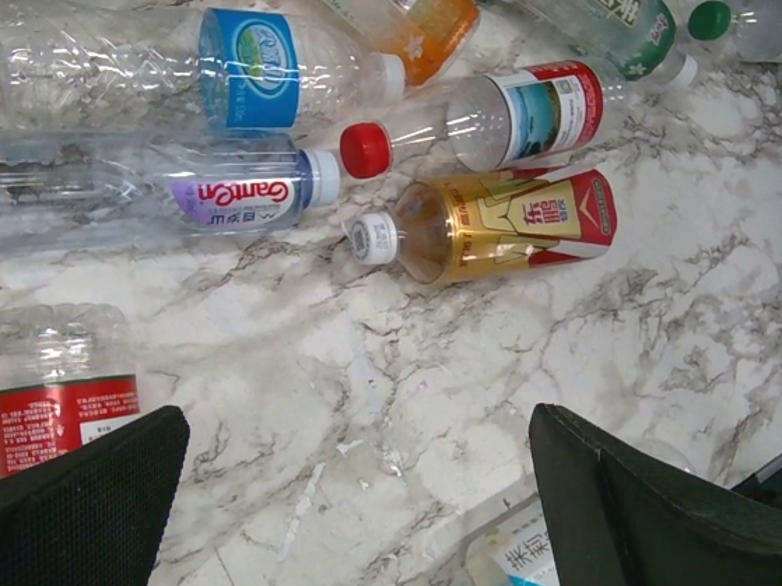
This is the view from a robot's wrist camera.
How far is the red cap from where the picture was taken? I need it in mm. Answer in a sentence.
It's roughly 357mm from the lens.

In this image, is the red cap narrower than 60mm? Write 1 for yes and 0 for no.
1

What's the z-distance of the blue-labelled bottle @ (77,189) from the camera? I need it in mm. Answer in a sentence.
It's 307mm away.

